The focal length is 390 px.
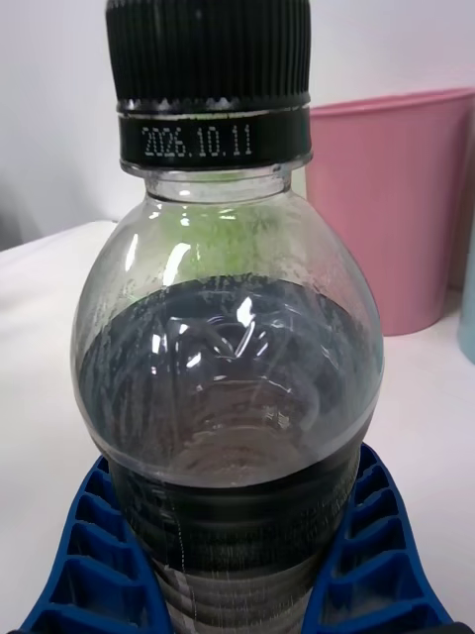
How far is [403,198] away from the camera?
0.341 meters

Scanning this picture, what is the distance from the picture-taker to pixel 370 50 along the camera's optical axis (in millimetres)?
432

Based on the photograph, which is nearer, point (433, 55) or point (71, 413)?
point (71, 413)

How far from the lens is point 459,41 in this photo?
0.378m

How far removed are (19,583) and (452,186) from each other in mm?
444

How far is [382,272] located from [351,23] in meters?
0.293

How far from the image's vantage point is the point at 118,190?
0.932 m

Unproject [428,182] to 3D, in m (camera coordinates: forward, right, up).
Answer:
(0.335, 0.170, 0.119)

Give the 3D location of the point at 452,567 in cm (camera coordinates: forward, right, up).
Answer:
(21.1, 12.0, -13.5)

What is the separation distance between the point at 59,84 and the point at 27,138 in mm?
328

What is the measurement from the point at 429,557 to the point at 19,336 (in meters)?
0.510

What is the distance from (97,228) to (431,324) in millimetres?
828

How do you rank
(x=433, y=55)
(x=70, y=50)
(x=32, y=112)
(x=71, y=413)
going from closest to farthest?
(x=71, y=413)
(x=433, y=55)
(x=70, y=50)
(x=32, y=112)

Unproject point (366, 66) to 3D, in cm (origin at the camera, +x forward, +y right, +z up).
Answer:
(44.3, 15.4, 29.2)

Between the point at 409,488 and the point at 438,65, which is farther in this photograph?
the point at 438,65

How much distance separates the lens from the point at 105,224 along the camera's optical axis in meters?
1.001

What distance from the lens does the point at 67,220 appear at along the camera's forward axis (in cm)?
122.3

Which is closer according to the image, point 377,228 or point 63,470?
point 63,470

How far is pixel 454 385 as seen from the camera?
33.3cm

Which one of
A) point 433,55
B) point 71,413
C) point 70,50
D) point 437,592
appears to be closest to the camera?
point 437,592

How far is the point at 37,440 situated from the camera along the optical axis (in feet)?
1.115

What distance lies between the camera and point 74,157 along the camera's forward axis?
1.004 meters

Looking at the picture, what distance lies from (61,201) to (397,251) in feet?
3.629
